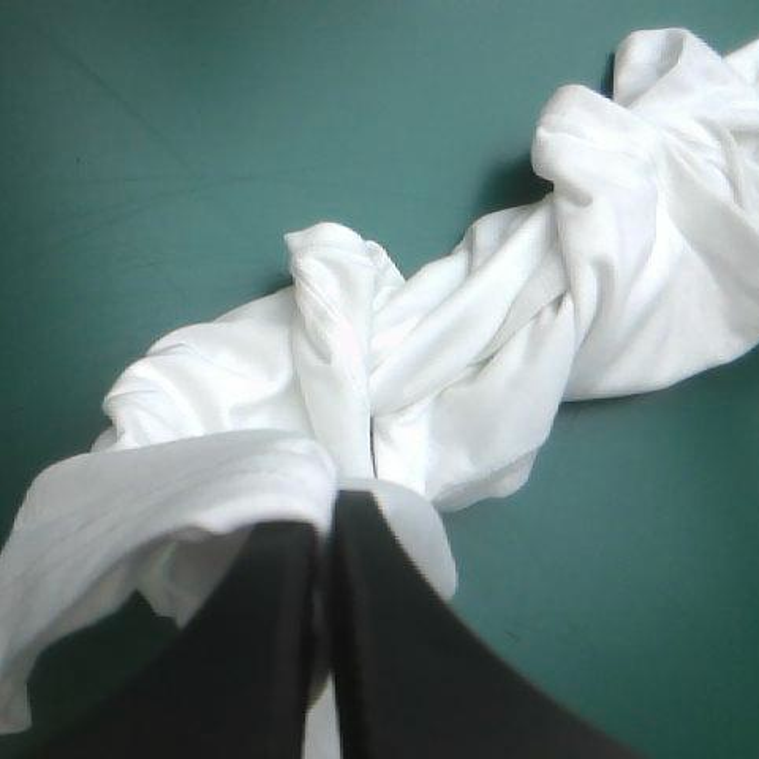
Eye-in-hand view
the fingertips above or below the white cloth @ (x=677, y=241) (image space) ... Below.
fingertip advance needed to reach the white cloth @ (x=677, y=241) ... 21.6 cm.
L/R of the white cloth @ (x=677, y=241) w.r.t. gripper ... Right.
